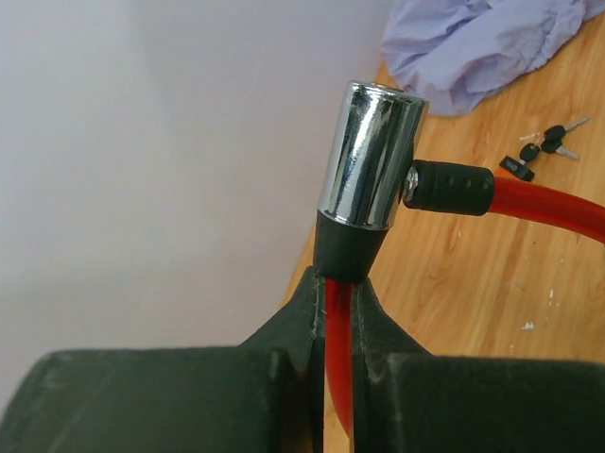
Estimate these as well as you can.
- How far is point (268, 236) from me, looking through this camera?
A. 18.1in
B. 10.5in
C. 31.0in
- C
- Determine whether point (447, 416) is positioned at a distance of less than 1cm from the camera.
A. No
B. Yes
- A
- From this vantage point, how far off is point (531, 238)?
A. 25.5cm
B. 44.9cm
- B
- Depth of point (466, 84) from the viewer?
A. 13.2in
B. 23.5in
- B
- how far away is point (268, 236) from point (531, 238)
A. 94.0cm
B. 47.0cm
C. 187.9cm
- B
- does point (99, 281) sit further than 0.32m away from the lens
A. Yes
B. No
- A
